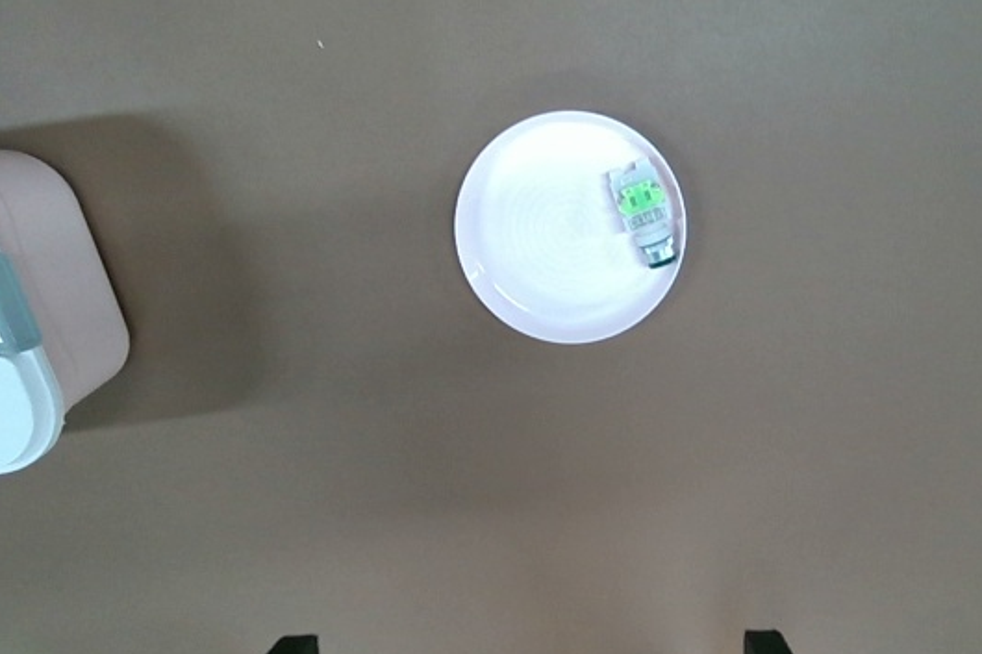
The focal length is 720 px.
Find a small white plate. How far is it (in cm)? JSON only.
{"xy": [549, 256], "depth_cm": 59.1}
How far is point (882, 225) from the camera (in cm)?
58.0
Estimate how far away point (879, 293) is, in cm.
60.0
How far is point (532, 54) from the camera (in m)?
0.539
